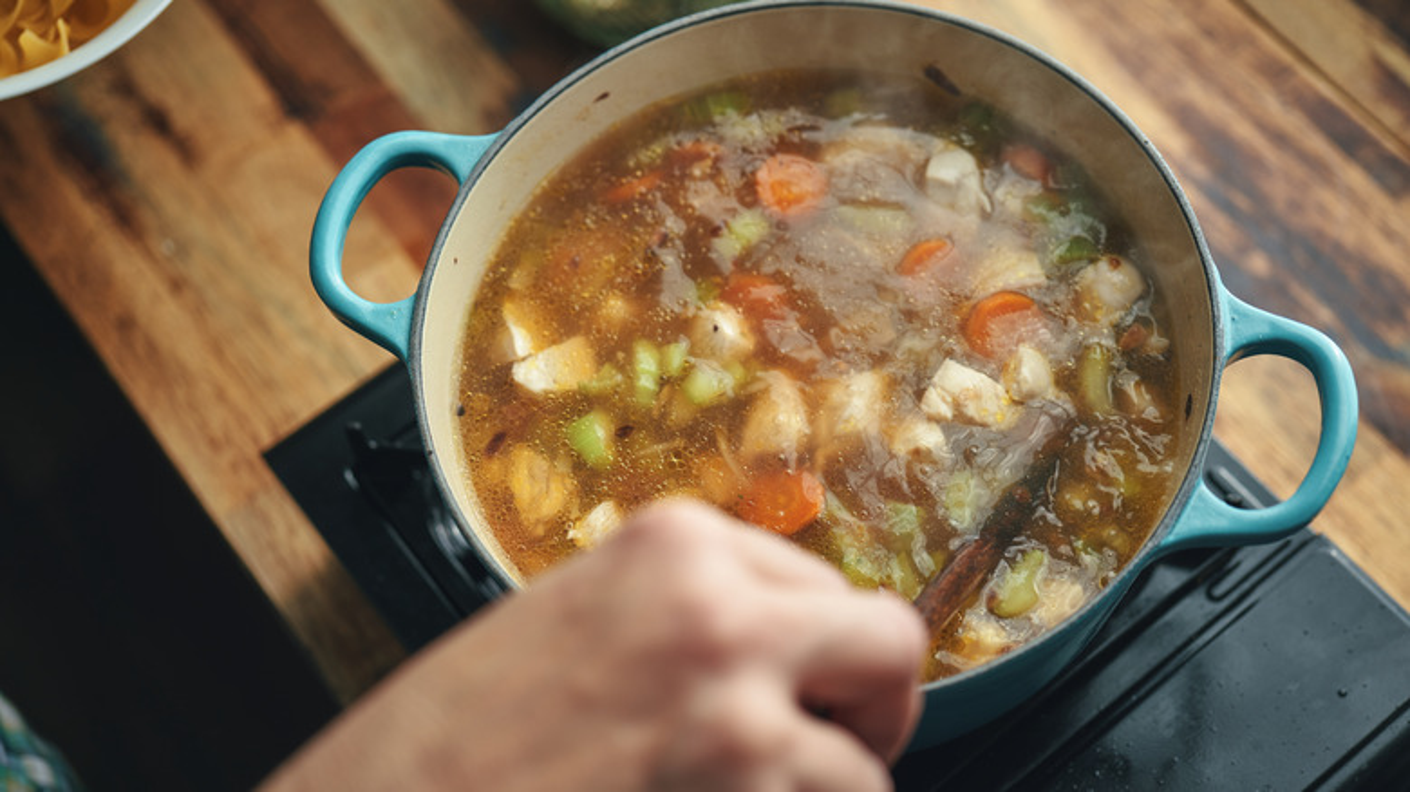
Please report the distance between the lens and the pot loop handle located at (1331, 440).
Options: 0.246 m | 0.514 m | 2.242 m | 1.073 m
0.514 m
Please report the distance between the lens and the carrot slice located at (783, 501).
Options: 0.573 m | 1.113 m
0.573 m
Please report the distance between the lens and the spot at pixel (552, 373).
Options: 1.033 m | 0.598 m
0.598 m
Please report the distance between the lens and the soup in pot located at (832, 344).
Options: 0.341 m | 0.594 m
0.594 m
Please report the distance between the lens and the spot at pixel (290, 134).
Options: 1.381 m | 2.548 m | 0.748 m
0.748 m
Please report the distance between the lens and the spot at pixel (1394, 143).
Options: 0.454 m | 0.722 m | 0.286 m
0.722 m
